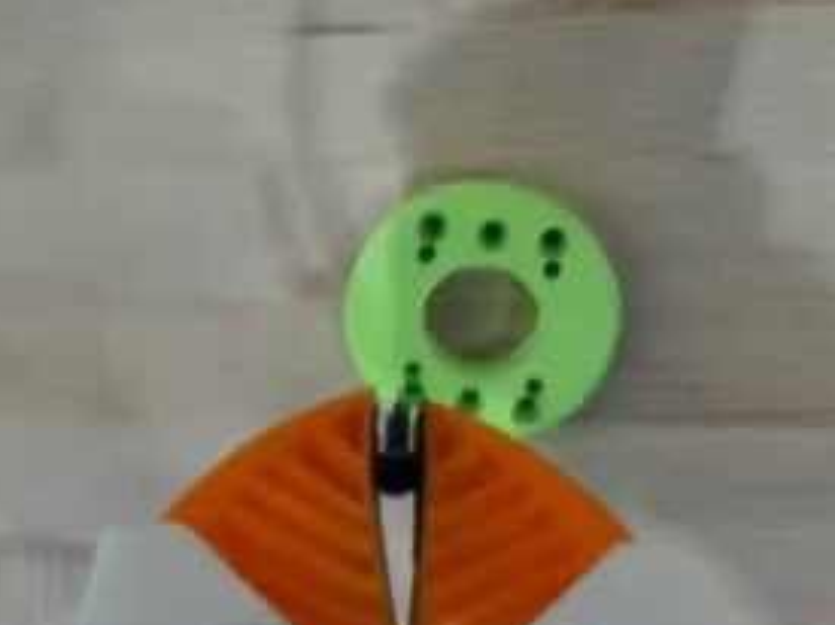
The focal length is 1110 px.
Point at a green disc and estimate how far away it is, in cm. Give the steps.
Position in the image: (481, 304)
Edge pixels: (355, 268), (617, 335)
Apparent span = √((617 - 355)² + (335 - 268)²) = 270 px
Real span ≈ 8.7 cm
Depth = focal length · real span / apparent span = 1110 · 8.7 / 270 = 35.8 cm
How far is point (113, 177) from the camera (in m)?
0.375
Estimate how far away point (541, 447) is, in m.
0.392
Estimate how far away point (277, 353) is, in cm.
39.0
